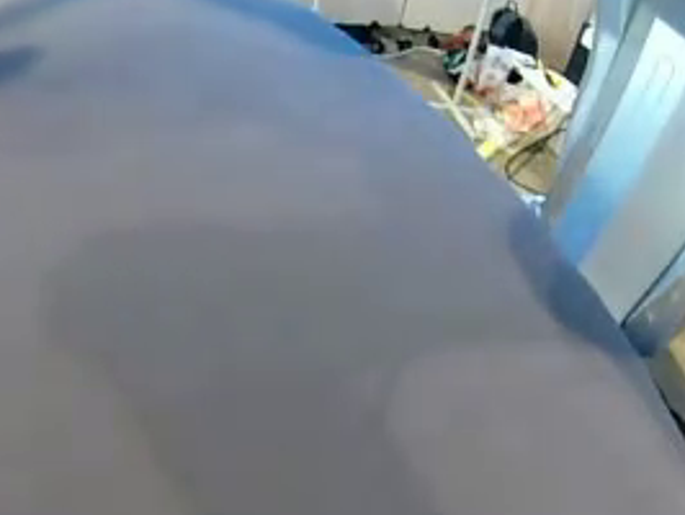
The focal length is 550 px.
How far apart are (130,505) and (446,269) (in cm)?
26.7

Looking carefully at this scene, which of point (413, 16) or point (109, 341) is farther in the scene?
point (413, 16)

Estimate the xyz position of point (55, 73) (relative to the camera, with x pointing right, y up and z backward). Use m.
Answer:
(-0.283, 0.214, -0.504)

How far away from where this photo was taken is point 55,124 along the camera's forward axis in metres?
0.433

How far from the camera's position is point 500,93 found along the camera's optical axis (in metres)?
2.343

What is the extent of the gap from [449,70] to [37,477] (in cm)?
266.1

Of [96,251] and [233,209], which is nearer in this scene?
[96,251]

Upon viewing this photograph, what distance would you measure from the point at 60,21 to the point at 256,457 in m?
0.639

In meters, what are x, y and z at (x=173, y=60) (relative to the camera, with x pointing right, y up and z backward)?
(-0.166, 0.222, -0.550)

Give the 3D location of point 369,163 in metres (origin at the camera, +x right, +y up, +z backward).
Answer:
(0.025, 0.081, -0.466)

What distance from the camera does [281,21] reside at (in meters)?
0.683

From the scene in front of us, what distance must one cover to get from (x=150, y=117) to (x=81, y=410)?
296 mm

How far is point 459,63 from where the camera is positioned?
2.553 meters

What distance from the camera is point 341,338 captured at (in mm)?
325

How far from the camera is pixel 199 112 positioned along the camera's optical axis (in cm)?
47.7

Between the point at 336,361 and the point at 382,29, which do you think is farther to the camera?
the point at 382,29

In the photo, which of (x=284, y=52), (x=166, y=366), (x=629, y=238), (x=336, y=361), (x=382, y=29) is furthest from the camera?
(x=382, y=29)

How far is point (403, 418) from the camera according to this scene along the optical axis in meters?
0.296

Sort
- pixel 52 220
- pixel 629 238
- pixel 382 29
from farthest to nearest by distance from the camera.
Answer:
1. pixel 382 29
2. pixel 629 238
3. pixel 52 220

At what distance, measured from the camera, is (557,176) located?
0.847 meters

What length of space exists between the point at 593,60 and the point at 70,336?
0.811 meters

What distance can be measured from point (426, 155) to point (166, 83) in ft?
0.841

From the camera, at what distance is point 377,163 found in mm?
469
